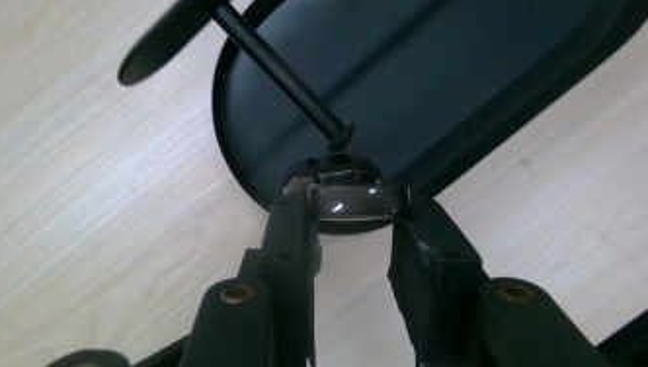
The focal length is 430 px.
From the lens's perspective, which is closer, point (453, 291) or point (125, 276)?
point (453, 291)

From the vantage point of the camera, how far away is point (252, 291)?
0.230ft

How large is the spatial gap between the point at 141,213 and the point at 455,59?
0.737 ft

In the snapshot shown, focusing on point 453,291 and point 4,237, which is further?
point 4,237

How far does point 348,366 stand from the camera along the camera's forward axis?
11.86 inches

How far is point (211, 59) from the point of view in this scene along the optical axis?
26.1cm

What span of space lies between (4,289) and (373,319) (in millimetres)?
250

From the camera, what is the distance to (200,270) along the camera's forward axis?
280 millimetres

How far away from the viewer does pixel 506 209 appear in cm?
29.3

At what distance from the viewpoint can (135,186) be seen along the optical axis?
0.881 ft

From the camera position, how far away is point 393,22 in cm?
26.6

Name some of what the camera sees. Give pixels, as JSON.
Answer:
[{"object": "small dark ring", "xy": [358, 202]}]

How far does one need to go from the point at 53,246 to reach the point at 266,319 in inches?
10.50

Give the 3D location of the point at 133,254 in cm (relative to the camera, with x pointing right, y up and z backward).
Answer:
(-12.6, -4.7, -27.5)

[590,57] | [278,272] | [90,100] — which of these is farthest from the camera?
[590,57]

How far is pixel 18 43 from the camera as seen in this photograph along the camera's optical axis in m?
0.250

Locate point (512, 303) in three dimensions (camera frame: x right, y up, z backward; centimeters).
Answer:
(3.0, -1.9, -6.8)

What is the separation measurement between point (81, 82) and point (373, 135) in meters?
0.185
